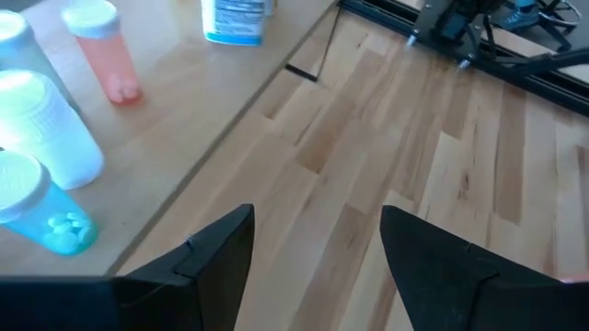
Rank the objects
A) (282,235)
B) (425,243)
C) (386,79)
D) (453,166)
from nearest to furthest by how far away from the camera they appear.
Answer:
1. (425,243)
2. (282,235)
3. (453,166)
4. (386,79)

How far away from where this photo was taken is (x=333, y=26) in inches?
21.62

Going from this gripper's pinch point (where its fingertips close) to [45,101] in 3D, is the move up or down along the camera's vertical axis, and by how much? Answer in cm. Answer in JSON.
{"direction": "up", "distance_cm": 4.8}

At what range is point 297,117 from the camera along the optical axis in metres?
0.420

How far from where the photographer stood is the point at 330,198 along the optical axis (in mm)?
362

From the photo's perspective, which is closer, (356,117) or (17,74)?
(17,74)

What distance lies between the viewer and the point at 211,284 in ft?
0.205

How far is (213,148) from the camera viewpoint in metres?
0.201

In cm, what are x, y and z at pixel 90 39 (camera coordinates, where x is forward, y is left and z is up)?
(15.9, 11.1, 7.0)

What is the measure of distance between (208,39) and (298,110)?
0.195m

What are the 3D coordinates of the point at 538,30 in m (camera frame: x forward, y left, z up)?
(0.524, -0.431, 0.244)

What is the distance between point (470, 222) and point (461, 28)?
36.2cm

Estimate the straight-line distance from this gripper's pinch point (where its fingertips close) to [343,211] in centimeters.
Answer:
25.2

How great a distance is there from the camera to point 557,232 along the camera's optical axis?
389mm

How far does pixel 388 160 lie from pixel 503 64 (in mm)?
329

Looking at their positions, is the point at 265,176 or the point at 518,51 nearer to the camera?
the point at 265,176

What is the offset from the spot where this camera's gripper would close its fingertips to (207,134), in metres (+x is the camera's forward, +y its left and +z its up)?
(0.092, 0.070, 0.042)

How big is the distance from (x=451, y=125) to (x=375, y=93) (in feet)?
0.423

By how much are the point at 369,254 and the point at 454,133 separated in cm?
25.1

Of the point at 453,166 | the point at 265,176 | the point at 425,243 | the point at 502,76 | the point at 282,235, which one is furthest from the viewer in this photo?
the point at 502,76

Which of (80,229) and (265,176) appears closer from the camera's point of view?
(80,229)

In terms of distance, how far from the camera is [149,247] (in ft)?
0.976

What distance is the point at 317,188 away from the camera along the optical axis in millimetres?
365

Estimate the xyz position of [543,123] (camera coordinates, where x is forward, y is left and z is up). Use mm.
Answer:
(503, -422, 76)

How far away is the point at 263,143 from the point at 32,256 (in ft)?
0.874

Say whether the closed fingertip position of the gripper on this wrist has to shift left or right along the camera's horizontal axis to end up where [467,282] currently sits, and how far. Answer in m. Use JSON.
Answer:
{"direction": "right", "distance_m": 0.027}

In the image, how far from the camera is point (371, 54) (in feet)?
1.718
